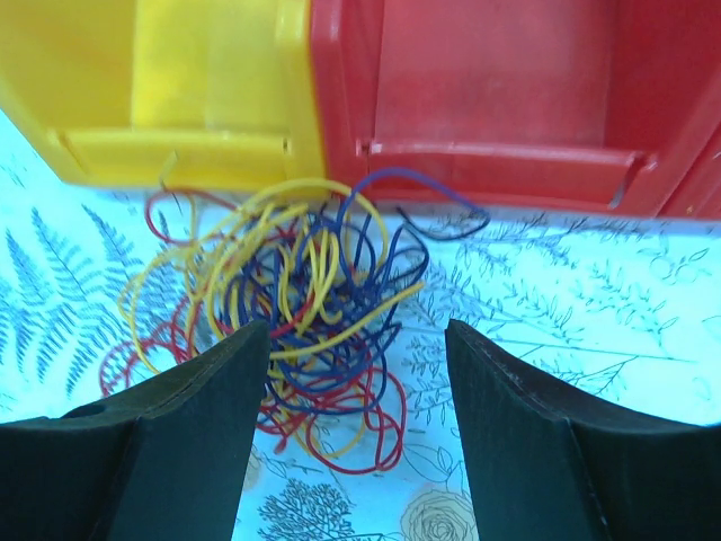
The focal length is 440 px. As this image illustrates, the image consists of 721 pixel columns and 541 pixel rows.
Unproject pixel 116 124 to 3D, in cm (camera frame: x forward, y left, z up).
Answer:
(20.8, 11.6, 7.1)

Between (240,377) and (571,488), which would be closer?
(571,488)

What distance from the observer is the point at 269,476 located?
216mm

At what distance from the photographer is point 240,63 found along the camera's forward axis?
8.15 inches

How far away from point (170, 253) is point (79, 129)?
2.58 inches

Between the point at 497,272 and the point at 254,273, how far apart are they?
11.1 cm

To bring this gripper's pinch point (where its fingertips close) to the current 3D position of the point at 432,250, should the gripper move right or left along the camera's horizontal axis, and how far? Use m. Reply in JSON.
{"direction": "right", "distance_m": 0.034}

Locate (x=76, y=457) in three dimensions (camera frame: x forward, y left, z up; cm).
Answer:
(5.1, 3.3, -2.1)

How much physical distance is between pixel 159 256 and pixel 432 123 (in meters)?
0.146

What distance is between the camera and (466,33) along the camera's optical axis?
0.192 meters

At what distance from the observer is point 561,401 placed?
8.2cm

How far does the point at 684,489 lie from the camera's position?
0.046m

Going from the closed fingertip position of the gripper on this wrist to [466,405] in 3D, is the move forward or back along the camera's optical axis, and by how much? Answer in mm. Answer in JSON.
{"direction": "back", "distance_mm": 24}

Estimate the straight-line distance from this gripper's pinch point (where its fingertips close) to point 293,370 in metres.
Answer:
0.062

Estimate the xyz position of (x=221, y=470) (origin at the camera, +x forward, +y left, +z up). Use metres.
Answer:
(0.102, 0.032, -0.045)

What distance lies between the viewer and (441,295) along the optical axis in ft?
0.659

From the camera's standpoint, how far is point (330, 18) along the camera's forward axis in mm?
125

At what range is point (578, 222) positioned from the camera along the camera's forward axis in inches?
7.53

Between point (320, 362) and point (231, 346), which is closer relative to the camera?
point (231, 346)

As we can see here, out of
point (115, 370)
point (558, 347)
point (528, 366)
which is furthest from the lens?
point (115, 370)

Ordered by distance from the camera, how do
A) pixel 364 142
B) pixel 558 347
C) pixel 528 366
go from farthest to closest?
pixel 558 347 > pixel 364 142 > pixel 528 366

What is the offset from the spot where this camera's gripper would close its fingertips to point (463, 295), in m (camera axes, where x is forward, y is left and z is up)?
(0.050, -0.048, 0.010)

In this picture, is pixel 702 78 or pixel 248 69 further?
pixel 248 69

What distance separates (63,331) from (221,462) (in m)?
0.177

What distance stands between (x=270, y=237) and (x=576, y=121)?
14.3cm

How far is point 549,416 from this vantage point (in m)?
0.073

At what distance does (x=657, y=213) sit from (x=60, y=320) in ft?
0.911
